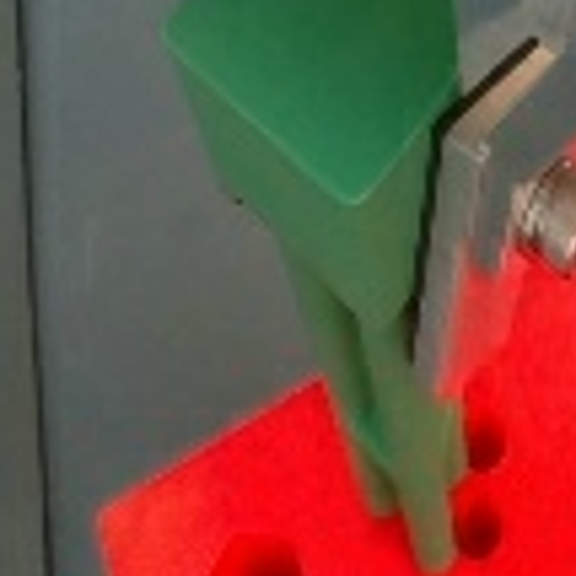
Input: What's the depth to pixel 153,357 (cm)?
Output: Depth: 34.8 cm.
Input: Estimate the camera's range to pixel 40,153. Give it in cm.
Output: Close to 40.8 cm.
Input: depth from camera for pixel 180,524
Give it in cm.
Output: 26.2 cm from the camera.
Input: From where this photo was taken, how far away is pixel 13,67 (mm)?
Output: It's roughly 420 mm from the lens.
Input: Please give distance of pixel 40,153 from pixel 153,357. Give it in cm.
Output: Straight line: 11.0 cm.
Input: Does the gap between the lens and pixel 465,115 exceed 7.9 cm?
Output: Yes.
